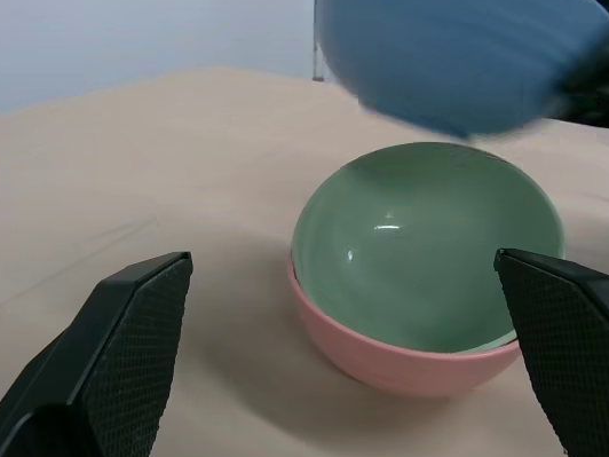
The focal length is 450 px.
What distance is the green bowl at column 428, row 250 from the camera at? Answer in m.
Roughly 0.255 meters
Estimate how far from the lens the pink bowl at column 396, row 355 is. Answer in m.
Roughly 0.174 meters
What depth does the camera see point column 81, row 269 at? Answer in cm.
Roughly 31.6 centimeters
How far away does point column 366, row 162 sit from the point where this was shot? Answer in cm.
Roughly 25.1 centimeters
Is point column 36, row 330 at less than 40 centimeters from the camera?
Yes
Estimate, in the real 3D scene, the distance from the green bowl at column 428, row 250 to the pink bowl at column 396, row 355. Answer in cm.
Roughly 9.6 centimeters
